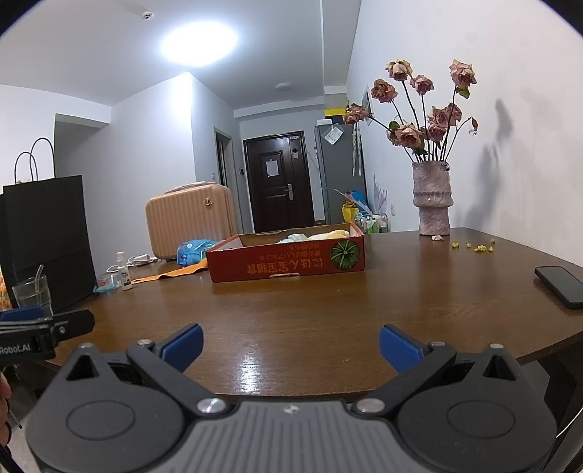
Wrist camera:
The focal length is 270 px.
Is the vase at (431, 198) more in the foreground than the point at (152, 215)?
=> Yes
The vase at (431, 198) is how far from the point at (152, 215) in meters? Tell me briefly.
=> The distance is about 0.93 meters.
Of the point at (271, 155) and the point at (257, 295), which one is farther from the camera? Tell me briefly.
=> the point at (271, 155)
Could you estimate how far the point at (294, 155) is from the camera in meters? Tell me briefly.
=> The depth is 4.86 meters.
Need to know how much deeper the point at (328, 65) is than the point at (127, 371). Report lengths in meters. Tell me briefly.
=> The point at (328, 65) sits 2.67 meters further back.
